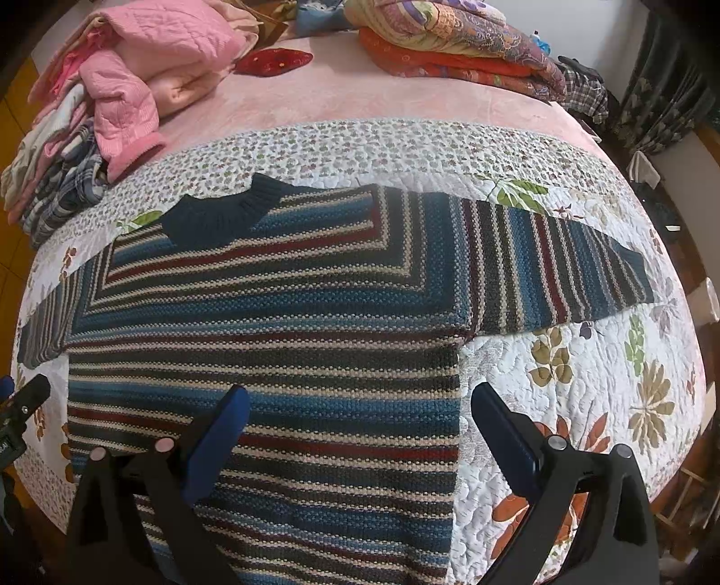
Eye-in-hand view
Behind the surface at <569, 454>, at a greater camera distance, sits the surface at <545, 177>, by 28.5 centimeters.
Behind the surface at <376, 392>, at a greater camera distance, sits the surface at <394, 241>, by 5.0 centimeters.
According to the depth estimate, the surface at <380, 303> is 25.7 centimeters from the camera.
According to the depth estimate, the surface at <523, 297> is 25.3 centimeters from the camera.
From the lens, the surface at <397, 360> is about 23.7 centimeters away.
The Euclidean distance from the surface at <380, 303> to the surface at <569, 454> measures 21.0 centimeters.
